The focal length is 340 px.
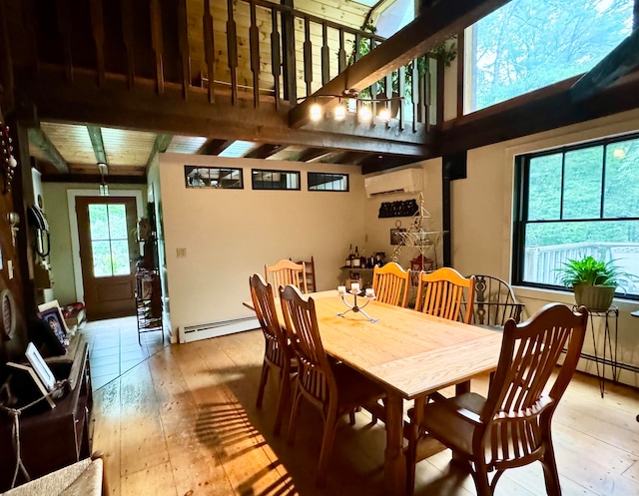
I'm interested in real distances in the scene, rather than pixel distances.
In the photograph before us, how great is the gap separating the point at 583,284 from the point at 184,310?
13.5ft

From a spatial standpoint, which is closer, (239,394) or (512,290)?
(239,394)

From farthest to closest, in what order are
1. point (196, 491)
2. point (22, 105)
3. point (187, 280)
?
point (187, 280), point (22, 105), point (196, 491)

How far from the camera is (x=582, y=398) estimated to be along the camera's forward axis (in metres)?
2.64

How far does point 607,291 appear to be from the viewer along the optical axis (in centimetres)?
256

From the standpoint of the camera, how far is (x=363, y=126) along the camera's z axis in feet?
11.2

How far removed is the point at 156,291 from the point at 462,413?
421cm

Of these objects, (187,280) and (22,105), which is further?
(187,280)

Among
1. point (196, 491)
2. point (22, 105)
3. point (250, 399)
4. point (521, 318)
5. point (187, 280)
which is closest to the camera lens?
point (196, 491)

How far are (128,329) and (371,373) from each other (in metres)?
4.63

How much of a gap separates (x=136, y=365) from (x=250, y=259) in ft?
5.96

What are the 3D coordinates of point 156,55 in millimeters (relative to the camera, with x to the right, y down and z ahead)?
(-1130, -1334, 2369)

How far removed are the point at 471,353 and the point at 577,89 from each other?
2.31m

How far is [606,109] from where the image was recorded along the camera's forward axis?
2.75 m

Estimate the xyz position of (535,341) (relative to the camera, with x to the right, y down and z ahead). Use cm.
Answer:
(80, 35, 126)

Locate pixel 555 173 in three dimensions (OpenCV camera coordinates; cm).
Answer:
(220, -70, 319)

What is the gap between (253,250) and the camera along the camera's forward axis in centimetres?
469

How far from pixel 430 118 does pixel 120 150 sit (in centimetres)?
403

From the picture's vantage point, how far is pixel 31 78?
2.20m

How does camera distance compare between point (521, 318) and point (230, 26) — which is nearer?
point (230, 26)

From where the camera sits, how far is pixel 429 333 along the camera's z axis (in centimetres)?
201

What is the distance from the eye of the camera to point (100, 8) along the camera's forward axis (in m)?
2.15

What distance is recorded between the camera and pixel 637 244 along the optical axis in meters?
2.72
